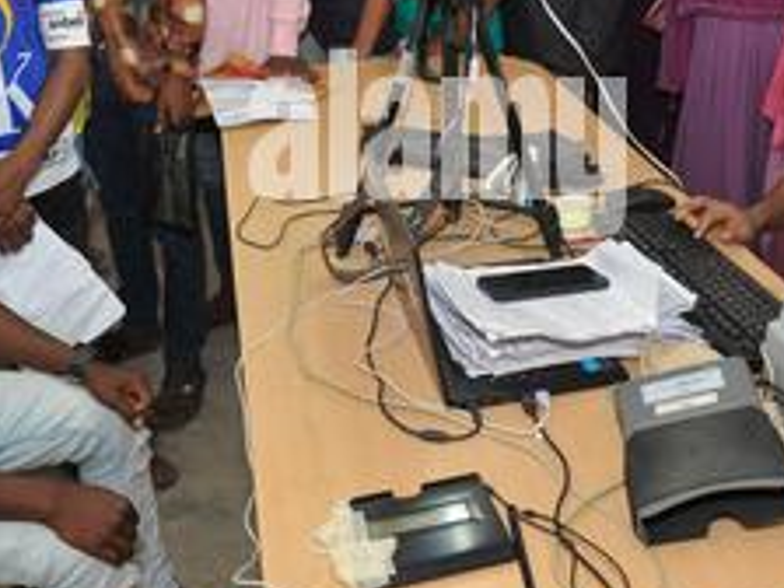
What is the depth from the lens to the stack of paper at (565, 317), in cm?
122.8
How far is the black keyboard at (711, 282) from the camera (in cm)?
140.1
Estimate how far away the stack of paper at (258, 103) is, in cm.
208.6
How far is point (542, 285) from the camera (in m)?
1.289
